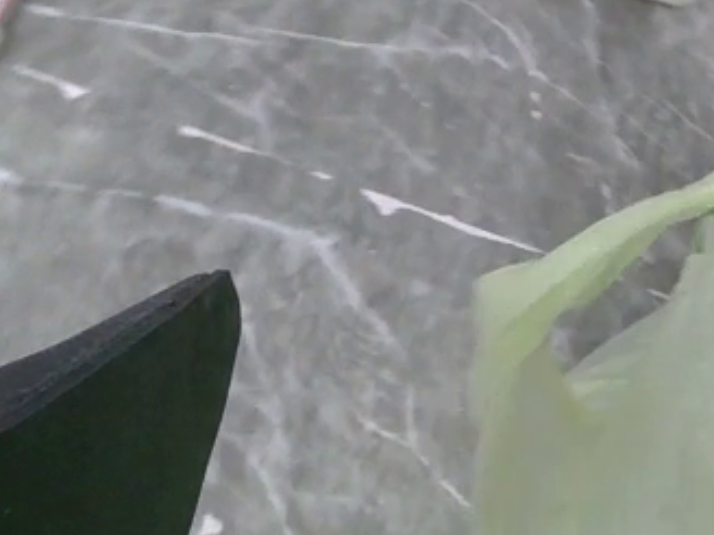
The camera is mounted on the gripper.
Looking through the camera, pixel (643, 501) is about 0.198 m away.
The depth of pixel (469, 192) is 0.484 m.
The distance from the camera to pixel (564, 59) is 0.487 m.
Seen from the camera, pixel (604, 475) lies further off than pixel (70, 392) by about 0.098 m.
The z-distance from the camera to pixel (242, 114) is 0.527 m.
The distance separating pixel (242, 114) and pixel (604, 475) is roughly 0.368 m.
